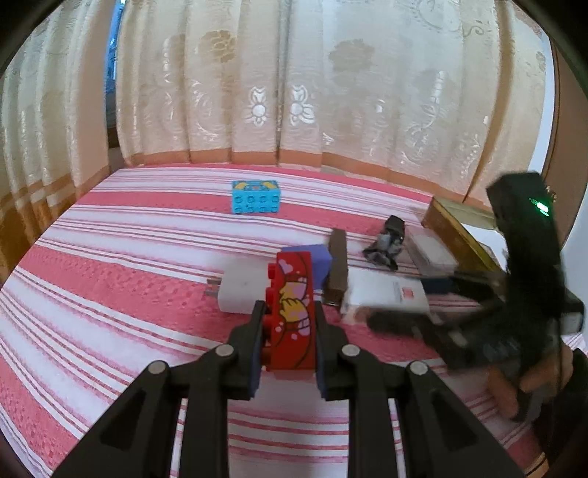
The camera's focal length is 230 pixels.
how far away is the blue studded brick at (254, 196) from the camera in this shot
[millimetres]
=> Roughly 280 millimetres from the viewpoint.
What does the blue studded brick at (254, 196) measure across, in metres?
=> That'd be about 0.063 metres.
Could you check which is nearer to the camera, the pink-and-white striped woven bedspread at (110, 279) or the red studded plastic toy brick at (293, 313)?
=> The red studded plastic toy brick, it seems.
